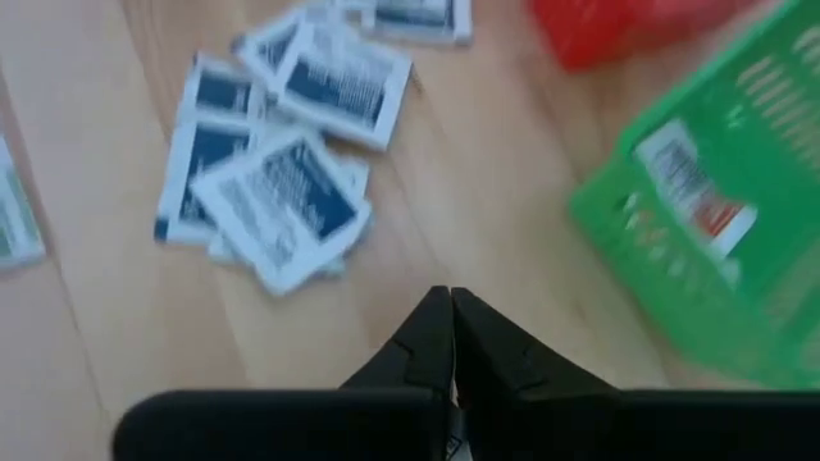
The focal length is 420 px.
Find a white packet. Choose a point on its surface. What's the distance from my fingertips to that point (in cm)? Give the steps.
Where the fingertips would meet: pixel (451, 300), depth ~ 10.9 cm
White packet: pixel (288, 211), depth ~ 15.2 cm
Forward = object depth - fingertip depth = 15.2 - 10.9 = 4.3 cm
Right of the fingertips ~ -5.5 cm
Down from the fingertips ~ -2.5 cm
Total distance = sqrt(forward**2 + right**2 + down**2) = sqrt(4.3**2 + (-5.5)**2 + (-2.5)**2) = 7.4 cm
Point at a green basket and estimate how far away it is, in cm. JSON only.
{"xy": [730, 295], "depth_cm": 13.1}
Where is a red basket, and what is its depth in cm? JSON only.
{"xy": [598, 30], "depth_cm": 17.6}
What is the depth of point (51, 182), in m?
0.144
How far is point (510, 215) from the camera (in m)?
0.178
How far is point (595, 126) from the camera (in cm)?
19.8
